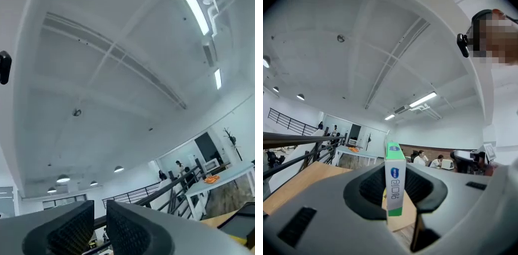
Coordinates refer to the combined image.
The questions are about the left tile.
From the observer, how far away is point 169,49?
2548 mm

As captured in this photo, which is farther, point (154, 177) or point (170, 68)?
point (154, 177)

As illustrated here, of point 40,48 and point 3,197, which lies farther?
point 3,197

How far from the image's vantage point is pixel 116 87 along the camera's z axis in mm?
2941

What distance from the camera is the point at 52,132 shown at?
3099 mm

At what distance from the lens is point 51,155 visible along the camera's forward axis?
13.271 ft

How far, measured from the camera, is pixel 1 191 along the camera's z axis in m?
2.272

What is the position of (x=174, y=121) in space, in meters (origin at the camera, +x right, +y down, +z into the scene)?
(2.279, -0.336, 5.605)

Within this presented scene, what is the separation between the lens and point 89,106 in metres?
3.004

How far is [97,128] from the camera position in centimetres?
397.2

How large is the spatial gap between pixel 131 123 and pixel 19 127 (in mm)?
3891

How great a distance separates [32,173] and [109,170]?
15.876ft

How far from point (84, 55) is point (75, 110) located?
1.105m

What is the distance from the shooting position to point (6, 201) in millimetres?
2219

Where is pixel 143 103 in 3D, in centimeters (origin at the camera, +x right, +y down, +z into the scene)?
(55.6, -80.3, 397.1)

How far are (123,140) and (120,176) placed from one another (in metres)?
3.590

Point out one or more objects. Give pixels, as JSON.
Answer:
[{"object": "open box", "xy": [250, 218]}]

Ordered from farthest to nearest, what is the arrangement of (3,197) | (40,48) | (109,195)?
(109,195) > (3,197) > (40,48)
